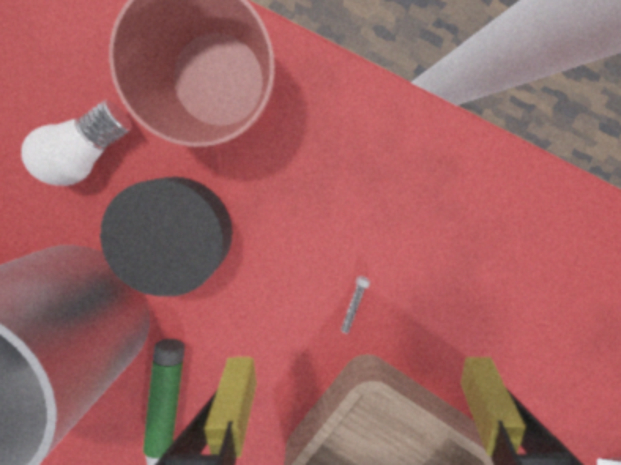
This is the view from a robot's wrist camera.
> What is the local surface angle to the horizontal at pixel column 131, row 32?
Around 83°.
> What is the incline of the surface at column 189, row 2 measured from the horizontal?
Around 78°.
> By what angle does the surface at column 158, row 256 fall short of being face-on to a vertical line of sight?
Around 0°.
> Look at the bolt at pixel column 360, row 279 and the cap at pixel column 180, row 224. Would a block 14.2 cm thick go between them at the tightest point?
No.
